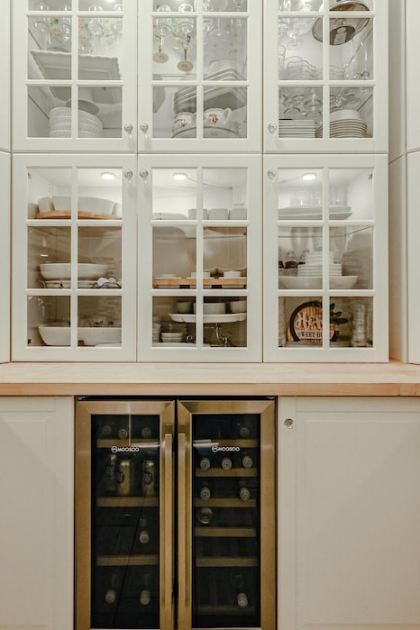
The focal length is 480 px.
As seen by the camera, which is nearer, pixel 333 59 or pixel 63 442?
pixel 63 442

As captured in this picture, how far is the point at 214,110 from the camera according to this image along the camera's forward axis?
177 centimetres

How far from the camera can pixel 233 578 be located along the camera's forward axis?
153 centimetres

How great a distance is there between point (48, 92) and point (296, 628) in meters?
2.00

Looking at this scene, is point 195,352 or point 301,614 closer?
point 301,614

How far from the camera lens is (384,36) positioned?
5.64ft

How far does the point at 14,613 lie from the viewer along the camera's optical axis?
1458 millimetres

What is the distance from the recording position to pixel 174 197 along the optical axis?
178cm

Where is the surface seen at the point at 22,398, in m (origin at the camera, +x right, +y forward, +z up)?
(-0.56, 1.43, -0.25)

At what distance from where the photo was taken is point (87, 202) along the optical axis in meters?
1.76

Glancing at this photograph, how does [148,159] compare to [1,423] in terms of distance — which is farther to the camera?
[148,159]

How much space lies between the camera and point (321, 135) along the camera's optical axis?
5.82 ft

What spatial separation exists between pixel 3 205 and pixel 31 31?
670mm

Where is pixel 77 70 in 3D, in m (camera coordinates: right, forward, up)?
(-0.50, 1.71, 0.92)

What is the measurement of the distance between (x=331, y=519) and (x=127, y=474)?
24.7 inches

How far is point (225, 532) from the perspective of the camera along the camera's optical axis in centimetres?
152

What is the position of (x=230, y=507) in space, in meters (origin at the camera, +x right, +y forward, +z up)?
(0.06, 1.52, -0.59)

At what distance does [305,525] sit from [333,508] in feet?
0.32

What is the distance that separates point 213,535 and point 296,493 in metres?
0.29

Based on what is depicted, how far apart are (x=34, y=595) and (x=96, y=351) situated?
0.77 metres

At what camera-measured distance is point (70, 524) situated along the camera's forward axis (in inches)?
57.3
